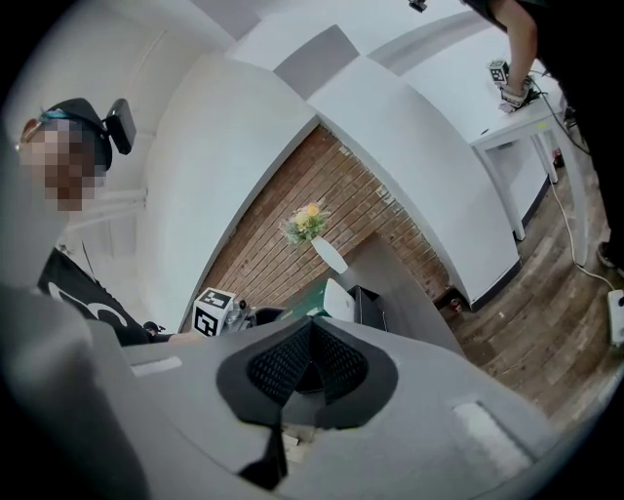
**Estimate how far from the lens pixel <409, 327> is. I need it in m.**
Around 0.194 meters.

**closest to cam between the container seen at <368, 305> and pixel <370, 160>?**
The container seen at <368, 305>.

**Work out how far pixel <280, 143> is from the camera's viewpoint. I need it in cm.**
Around 65.5 centimeters.

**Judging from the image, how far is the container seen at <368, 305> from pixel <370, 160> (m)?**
Around 0.626 meters.

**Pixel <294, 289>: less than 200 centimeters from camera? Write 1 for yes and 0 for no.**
1

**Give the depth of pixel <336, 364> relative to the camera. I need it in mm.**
Around 77 millimeters.

